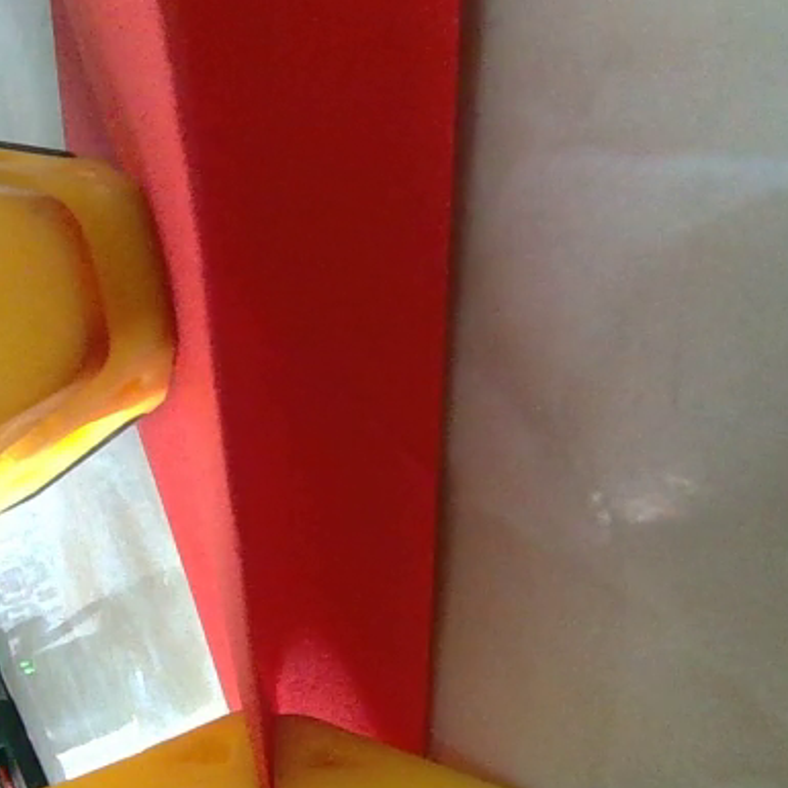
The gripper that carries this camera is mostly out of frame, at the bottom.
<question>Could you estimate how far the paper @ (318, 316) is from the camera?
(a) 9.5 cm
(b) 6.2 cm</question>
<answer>b</answer>
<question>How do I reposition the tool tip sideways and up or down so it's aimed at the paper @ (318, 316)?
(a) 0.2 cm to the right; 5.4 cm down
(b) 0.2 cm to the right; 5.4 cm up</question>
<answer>b</answer>
